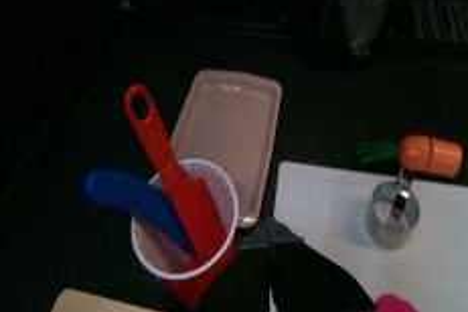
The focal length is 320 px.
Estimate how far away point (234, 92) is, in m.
0.49
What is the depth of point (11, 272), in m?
0.37
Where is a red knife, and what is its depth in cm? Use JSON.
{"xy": [159, 138], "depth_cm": 28.0}
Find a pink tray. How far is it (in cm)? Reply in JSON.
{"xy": [227, 128], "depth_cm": 46.1}
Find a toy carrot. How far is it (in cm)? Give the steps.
Location: (428, 152)
Opposite edges: (362, 144), (460, 160)
Size in the image = √((460 - 362)² + (160 - 144)²) = 99 px
Actual size ≈ 12.1 cm
Depth = focal length · actual size / size in the image = 320 · 12.1 / 99 = 39.1 cm
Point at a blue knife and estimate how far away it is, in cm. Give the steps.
Location: (132, 199)
Opposite edges: (88, 175), (179, 223)
Size in the image = √((179 - 88)² + (223 - 175)²) = 103 px
Actual size ≈ 9.0 cm
Depth = focal length · actual size / size in the image = 320 · 9.0 / 103 = 28.0 cm
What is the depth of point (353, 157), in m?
0.43
